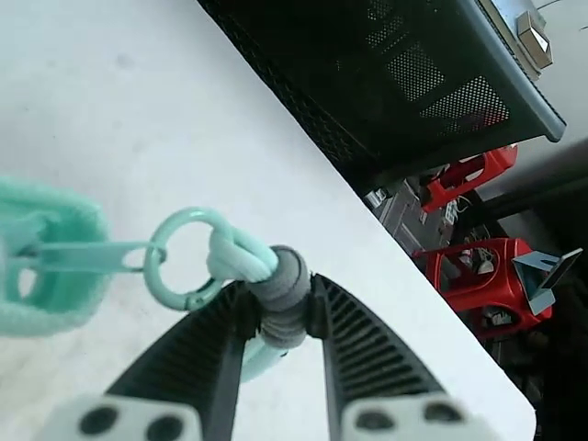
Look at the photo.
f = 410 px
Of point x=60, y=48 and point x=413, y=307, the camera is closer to point x=60, y=48.
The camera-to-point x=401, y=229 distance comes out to one hundred seventy-five centimetres.
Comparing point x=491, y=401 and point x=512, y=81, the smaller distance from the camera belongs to point x=512, y=81.
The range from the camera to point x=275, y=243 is thirty-five centimetres.
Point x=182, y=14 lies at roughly thirty-seven centimetres from the camera.
